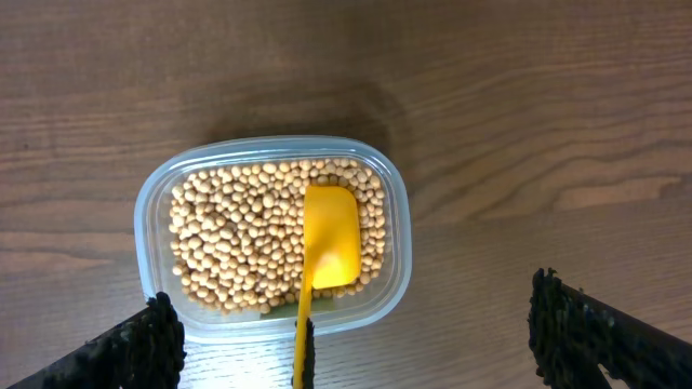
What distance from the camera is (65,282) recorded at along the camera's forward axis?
0.871 ft

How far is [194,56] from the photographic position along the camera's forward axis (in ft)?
0.862

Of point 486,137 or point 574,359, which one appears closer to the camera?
point 574,359

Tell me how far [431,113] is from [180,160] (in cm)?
19.3

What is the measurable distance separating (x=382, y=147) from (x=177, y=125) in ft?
0.521

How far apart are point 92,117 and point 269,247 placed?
170 mm

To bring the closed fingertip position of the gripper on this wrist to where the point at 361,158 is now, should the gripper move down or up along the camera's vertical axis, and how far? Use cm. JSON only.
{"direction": "up", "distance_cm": 5.6}

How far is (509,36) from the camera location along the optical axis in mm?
289

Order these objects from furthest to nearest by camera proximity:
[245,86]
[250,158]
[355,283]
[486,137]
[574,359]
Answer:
[486,137] > [245,86] > [355,283] > [250,158] > [574,359]

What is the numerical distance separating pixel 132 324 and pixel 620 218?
1.248 ft

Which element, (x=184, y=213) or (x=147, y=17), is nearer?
(x=184, y=213)

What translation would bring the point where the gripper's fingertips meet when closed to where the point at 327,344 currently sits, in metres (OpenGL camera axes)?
(-0.013, -0.092, -0.198)

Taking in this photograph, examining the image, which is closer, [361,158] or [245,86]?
[361,158]

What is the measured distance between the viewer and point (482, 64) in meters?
0.288

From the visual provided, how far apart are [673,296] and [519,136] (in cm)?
21.8

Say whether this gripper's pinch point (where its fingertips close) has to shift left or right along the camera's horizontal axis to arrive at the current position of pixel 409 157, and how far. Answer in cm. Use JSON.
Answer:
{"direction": "right", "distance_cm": 5.5}

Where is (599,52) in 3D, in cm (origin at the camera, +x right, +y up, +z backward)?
(22.1, 12.1, -29.9)

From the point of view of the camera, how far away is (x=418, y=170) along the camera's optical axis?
28.9cm

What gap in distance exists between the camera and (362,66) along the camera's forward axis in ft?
0.910

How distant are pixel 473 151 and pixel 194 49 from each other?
0.770ft

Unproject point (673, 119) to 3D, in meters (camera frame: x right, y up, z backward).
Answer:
(0.296, 0.066, -0.312)

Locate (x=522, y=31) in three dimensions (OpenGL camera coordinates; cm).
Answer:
(15.0, 13.4, -29.0)

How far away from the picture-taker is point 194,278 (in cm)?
21.9

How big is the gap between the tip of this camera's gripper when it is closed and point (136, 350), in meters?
0.049

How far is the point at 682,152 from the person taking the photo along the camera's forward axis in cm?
31.6

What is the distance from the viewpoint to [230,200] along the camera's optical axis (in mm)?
218

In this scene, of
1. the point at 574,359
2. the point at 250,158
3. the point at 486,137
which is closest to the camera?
the point at 574,359
